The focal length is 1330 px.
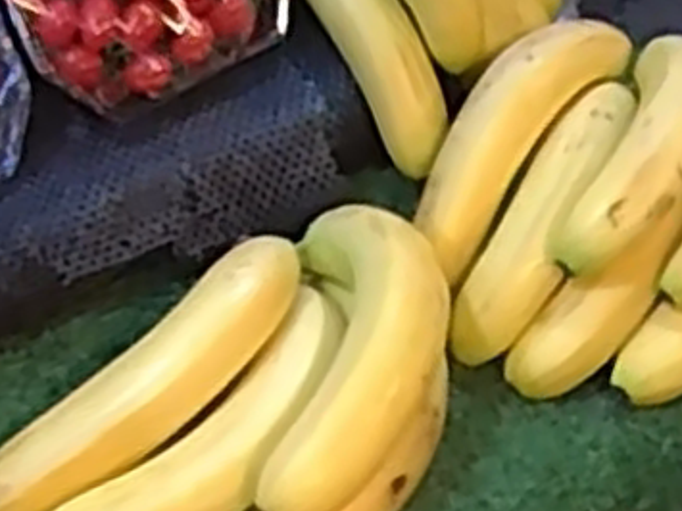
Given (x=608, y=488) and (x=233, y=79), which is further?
(x=233, y=79)

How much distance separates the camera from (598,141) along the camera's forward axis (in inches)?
23.69

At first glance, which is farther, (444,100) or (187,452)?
(444,100)

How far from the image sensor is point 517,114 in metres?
0.606

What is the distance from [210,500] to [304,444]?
5.2 centimetres

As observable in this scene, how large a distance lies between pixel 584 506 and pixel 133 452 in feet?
0.617

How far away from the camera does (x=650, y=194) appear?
1.850 ft

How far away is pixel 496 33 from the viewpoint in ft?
2.150

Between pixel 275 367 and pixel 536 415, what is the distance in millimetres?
118

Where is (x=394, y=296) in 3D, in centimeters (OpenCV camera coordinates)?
(2.1, 1.6, 52.9)

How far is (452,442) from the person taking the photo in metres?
0.579

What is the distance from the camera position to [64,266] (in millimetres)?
595

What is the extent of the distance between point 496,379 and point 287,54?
186 millimetres

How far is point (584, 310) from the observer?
580mm

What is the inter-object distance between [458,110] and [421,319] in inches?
5.47

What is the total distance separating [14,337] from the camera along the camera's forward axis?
0.606 metres

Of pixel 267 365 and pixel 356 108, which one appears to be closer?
pixel 267 365

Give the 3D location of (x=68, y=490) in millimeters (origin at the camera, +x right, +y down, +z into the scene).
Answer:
(-111, 95, 539)

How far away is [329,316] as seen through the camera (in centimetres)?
59.9

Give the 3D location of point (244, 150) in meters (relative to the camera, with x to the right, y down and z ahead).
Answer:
(-0.045, -0.050, 0.629)

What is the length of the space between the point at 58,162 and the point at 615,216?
251 millimetres
